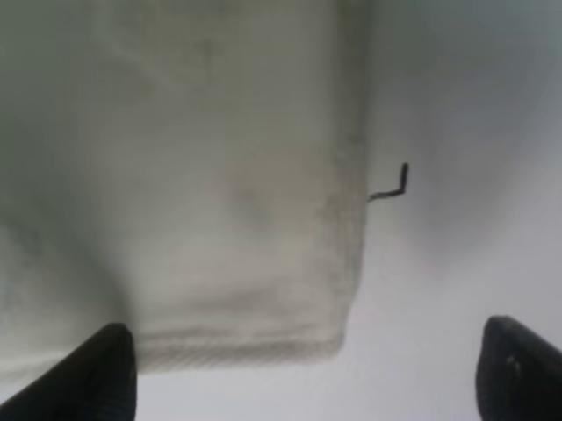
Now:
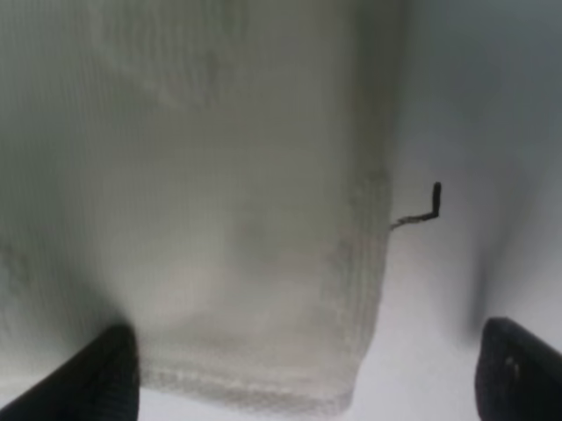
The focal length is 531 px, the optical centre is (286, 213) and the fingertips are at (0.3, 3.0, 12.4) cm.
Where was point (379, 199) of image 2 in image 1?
[359, 160]
